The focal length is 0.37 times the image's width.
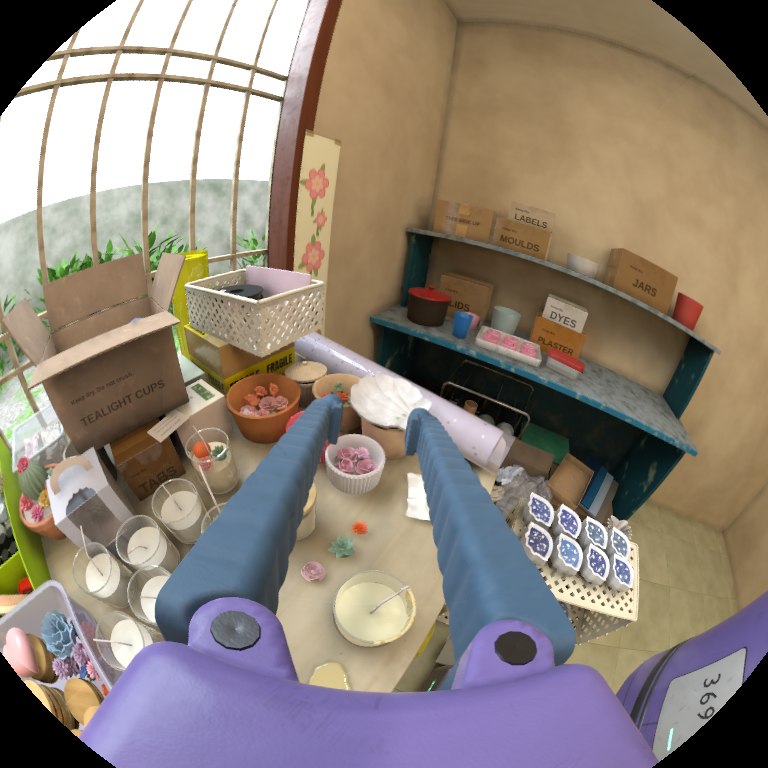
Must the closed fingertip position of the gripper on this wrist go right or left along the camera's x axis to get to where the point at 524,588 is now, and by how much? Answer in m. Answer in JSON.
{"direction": "right", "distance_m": 0.049}

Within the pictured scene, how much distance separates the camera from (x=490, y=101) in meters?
0.845

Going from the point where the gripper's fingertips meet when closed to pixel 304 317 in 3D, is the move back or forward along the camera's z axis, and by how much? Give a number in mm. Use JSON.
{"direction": "forward", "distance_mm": 185}

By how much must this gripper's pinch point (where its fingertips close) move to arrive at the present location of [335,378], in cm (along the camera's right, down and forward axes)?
(-8.7, -5.4, 26.3)

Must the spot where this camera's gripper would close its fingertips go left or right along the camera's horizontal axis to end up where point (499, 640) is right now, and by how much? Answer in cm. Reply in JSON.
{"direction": "right", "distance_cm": 3.3}

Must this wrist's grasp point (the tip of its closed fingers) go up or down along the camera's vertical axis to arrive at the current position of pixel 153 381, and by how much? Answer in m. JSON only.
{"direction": "up", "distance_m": 0.047}

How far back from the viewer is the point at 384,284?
1.217 meters

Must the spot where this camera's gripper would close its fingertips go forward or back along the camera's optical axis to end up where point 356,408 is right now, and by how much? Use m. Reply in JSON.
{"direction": "forward", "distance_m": 0.138}

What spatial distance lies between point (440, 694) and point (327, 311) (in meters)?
0.995

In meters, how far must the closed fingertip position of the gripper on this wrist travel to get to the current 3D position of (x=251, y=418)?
0.228

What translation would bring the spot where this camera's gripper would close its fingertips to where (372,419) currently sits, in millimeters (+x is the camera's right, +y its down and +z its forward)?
(-8, 12, 140)

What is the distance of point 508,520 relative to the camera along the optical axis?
657 mm

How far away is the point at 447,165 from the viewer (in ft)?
3.756

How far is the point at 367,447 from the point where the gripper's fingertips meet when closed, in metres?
0.162

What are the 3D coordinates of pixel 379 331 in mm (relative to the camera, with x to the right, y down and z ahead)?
(-22, -255, 1352)

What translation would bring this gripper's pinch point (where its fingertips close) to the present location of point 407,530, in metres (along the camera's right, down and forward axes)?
(0.044, 0.164, 0.062)

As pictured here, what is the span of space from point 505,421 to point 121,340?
57.66 inches

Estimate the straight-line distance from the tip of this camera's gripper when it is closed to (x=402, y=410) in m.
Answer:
0.178

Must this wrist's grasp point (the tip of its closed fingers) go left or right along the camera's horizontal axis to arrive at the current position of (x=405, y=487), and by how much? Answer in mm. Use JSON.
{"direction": "right", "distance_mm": 45}

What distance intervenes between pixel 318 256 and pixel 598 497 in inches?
64.75
